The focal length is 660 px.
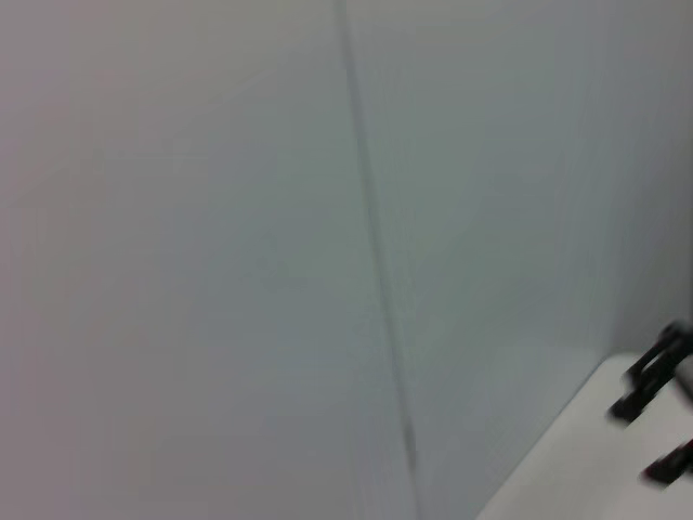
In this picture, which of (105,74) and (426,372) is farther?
(426,372)

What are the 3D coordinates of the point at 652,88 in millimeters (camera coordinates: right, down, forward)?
(398, -222, 847)

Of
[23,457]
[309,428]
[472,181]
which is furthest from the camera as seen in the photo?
[472,181]

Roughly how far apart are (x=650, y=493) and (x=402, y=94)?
0.444 metres

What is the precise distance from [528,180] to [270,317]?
0.341 meters

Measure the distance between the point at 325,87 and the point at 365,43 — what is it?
49 mm

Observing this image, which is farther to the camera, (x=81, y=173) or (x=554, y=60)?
(x=554, y=60)

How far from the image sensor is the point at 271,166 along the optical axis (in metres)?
0.411

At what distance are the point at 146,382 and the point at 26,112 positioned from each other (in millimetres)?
153

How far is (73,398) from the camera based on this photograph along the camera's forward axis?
336mm

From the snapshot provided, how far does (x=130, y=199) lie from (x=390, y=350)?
0.835ft

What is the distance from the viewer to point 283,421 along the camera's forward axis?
447 millimetres

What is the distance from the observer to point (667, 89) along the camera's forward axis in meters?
0.886

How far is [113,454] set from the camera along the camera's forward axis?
1.170 ft

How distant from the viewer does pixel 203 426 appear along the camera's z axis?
39.8 centimetres

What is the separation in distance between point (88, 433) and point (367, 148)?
0.858 ft

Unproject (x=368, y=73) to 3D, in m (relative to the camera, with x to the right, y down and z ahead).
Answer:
(0.021, -0.133, 0.464)

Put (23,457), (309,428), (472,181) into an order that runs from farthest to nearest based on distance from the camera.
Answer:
(472,181)
(309,428)
(23,457)

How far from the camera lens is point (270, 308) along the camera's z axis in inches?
16.75

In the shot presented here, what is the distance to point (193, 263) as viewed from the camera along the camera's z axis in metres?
0.379

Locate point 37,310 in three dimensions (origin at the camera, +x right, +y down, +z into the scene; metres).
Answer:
(-0.144, 0.023, 0.318)

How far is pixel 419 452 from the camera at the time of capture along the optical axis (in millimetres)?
572

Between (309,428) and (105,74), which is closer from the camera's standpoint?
(105,74)
